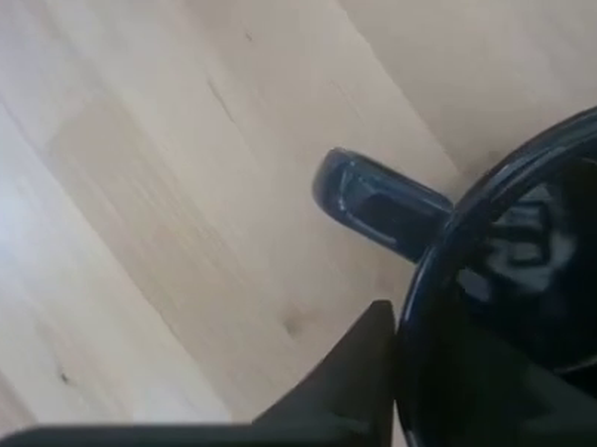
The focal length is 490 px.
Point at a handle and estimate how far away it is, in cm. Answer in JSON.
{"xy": [374, 203], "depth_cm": 12.0}
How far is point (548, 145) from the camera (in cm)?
8.2
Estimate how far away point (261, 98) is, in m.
0.186
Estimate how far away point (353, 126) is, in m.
0.181
